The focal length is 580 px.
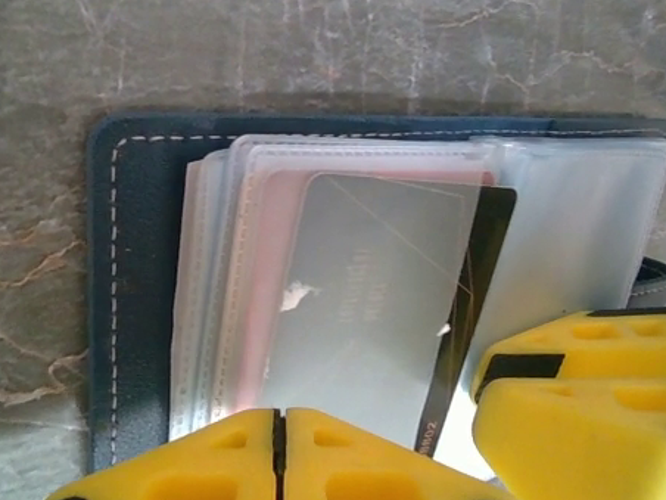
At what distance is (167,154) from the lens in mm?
84

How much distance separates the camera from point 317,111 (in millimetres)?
100

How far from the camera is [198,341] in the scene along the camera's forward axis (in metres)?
0.096

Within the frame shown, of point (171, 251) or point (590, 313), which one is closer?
point (171, 251)

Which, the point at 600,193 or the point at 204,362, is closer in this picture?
the point at 204,362

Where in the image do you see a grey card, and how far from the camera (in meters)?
(360, 295), 0.110 meters

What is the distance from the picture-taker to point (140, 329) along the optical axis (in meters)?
0.092

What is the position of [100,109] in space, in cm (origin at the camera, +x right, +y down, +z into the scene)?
(-3.3, -2.0, 7.8)

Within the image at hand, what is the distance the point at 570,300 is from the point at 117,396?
0.381 ft

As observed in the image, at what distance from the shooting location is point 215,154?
87 millimetres

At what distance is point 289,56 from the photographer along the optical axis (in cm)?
9.3

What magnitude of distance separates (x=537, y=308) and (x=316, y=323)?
2.68 inches

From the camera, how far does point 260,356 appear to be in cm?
10.3

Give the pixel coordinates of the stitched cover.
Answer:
(139, 267)

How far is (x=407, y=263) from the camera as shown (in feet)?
0.374

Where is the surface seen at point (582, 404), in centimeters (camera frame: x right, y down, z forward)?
(4.5, 2.8, 11.2)

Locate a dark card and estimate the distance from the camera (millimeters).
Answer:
(478,295), 131 millimeters

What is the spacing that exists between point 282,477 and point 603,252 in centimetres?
11.8

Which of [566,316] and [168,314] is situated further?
[566,316]
